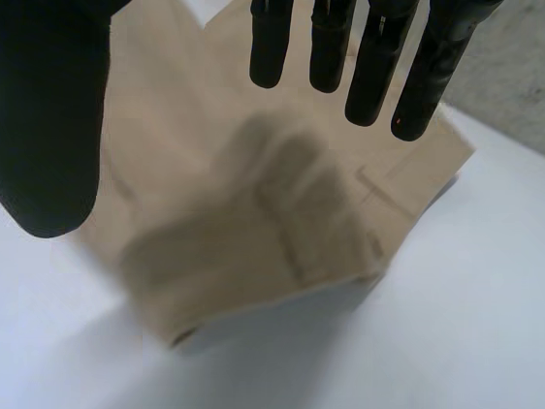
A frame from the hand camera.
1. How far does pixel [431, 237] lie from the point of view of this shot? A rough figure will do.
Somewhere near 29 centimeters.
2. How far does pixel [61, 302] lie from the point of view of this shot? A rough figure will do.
Somewhere near 17 centimeters.
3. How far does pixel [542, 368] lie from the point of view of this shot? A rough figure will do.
Somewhere near 23 centimeters.
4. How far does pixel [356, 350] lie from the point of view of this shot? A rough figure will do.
Somewhere near 20 centimeters.
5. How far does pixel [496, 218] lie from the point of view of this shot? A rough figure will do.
Somewhere near 35 centimeters.
